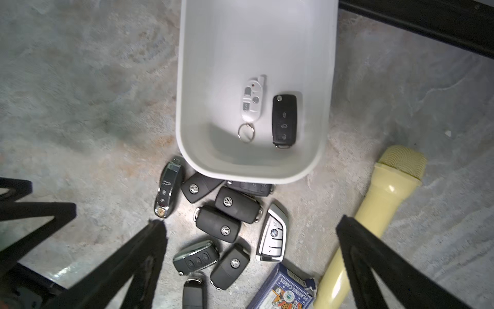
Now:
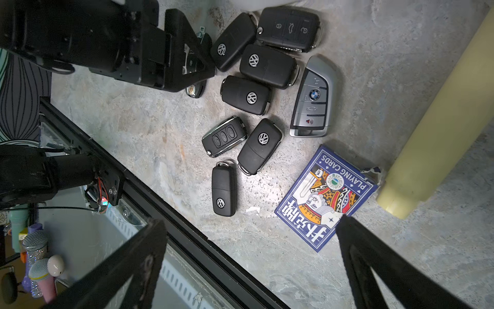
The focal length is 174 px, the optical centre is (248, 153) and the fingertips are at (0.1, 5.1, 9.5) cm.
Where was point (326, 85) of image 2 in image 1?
[282, 227]
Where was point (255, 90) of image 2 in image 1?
[228, 225]
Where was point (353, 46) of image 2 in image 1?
[297, 199]
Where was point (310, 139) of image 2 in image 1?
[271, 261]
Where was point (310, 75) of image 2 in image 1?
[271, 218]
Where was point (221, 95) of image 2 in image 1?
[195, 222]
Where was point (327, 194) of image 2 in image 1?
[284, 305]
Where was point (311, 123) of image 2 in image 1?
[272, 253]
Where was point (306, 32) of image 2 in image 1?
[266, 187]
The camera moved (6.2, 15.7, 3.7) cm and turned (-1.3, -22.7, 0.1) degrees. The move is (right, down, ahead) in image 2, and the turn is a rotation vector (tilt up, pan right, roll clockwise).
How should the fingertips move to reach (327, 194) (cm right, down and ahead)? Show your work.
Match in image 1: (284, 305)
Lens distortion: small, but non-square pixels can throw off triangulation
Depth by eye ≈ 17.2 cm
Right of the camera ≈ 7.8 cm
Down from the camera ≈ 3.8 cm
From the fingertips = (right, down, depth) - fingertips = (7.8, 3.8, 17.2) - (0.1, 5.1, 9.5) = (7.7, -1.3, 7.7) cm
Between the fingers? no
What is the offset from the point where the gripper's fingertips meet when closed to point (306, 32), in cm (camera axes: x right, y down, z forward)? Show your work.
Match in image 1: (266, 187)
Lens distortion: small
Corrected for the turn = (266, 187) rotated by (1.3, 22.7, -0.1) degrees = (343, 187)
Shift in y = 187 - 32 = 155 px
Pixels from centre = 187 - 153 = 34 px
Depth = (focal length × move down - pixels from centre × move ahead) / shift = (174 × 15.7 - 34 × 3.7) / 155 = (2731.8 - 125.8) / 155 = 2606 / 155 = 16.8 cm
Right of the camera ≈ 5.6 cm
Down from the camera ≈ -10.9 cm
From the fingertips = (right, down, depth) - fingertips = (5.6, -10.9, 16.8) - (0.1, 5.1, 9.5) = (5.5, -16.0, 7.3) cm
Between the fingers? no
